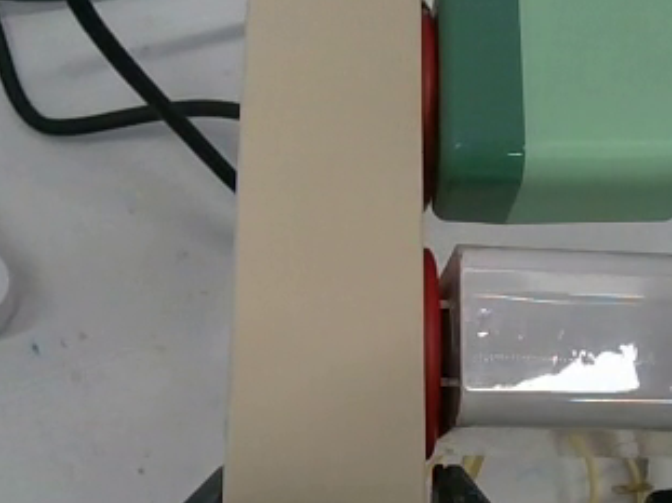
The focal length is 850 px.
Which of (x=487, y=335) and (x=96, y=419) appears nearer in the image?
(x=487, y=335)

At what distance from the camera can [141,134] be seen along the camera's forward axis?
14.38 inches

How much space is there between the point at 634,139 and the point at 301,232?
0.054 m

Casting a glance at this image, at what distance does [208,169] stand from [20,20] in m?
0.098

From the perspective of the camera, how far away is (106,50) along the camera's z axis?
0.348 meters

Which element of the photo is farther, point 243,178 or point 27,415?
point 27,415

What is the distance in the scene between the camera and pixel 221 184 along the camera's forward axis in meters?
0.367

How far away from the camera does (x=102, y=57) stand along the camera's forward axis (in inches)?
14.58

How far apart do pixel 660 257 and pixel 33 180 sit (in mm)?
283

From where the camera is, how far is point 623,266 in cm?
12.6

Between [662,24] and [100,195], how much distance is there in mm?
265

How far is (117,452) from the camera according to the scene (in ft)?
1.083

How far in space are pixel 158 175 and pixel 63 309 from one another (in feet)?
0.223

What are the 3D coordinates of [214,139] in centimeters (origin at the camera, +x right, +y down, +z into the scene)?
(-5.1, -4.7, 37.2)

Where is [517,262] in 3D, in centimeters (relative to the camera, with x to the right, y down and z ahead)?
(2.7, 0.2, 12.6)

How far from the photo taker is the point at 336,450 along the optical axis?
0.114 m

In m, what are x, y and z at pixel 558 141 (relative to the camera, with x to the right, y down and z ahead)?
(0.035, -0.017, 0.131)

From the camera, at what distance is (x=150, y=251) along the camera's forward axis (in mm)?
353

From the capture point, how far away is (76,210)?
1.152 ft

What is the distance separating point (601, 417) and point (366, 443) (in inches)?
1.41

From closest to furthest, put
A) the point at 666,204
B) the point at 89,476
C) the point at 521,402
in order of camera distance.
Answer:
the point at 521,402
the point at 666,204
the point at 89,476

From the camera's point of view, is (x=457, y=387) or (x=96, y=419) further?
(x=96, y=419)

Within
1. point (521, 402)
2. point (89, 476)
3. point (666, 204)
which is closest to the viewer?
point (521, 402)
